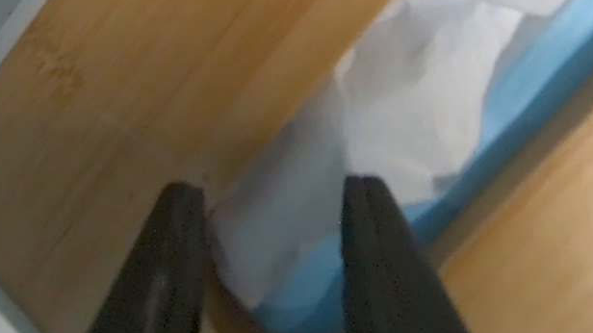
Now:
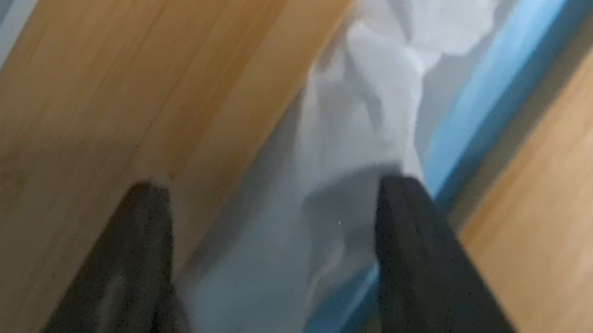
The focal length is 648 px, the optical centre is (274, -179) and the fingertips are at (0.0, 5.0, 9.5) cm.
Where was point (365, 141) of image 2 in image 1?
[420, 92]
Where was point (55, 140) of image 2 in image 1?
[117, 43]
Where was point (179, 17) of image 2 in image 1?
out of view
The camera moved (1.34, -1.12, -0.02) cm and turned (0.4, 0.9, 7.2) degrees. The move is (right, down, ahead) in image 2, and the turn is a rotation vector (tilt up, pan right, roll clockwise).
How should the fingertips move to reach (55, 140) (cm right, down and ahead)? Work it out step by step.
Match in image 1: (117, 43)
Lens distortion: small
With the camera's turn undone = (117, 43) rotated by (-0.4, -0.9, -7.2) degrees = (135, 68)
Disparity in x = 135 − 55 = 80 px
Pixels from centre = 135 − 274 = -139 px
Depth = (focal length × move right − pixels from centre × move ahead) ÷ disparity = (648 × 1.34 − (-139) × (-0.02)) ÷ 80 = (868.32 − 2.78) ÷ 80 = 865.54 ÷ 80 = 10.8 cm
Right of the camera ≈ -3.6 cm
Down from the camera ≈ 4.9 cm
Offset = (right, down, depth) − fingertips = (-3.6, 4.9, 10.8) − (0.0, 5.0, 9.5) = (-3.6, -0.1, 1.3) cm
If I closed now, would that point be between the fingertips? maybe
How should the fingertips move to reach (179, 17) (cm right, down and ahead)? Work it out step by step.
Match in image 1: out of view, so can't triangulate
Depth by eye ≈ 9.9 cm
Right of the camera ≈ -1.4 cm
Down from the camera ≈ 2.8 cm
Offset = (right, down, depth) − fingertips = (-1.4, 2.8, 9.9) − (0.0, 5.0, 9.5) = (-1.4, -2.2, 0.4) cm
If I closed now, would that point be between the fingertips? no
